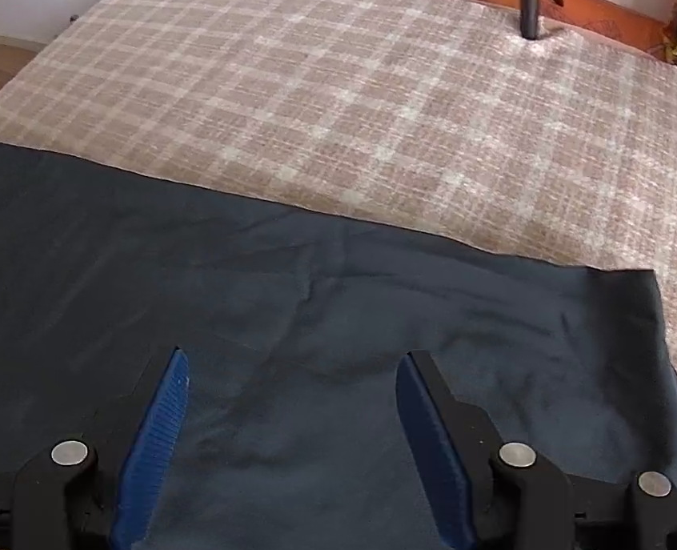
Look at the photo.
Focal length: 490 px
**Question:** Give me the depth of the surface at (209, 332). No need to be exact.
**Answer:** About 251 mm.

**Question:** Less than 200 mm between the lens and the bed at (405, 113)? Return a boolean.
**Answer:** False

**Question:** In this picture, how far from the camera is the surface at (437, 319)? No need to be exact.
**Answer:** About 236 mm.

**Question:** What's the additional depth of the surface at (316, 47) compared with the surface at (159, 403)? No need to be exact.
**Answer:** About 274 mm.

